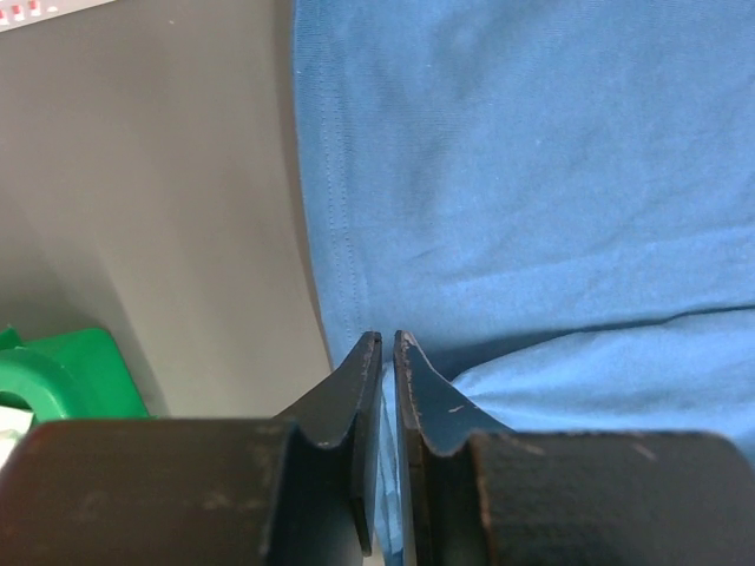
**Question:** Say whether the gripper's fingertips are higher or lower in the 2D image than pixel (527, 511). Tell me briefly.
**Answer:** The gripper's fingertips are higher in the 2D image.

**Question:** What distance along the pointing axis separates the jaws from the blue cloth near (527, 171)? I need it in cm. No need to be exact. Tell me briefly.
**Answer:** The axial distance from the jaws to the blue cloth near (527, 171) is 8 cm.

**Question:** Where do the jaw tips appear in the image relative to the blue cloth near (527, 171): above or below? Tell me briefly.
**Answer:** In the image, the jaw tips are below the blue cloth near (527, 171).

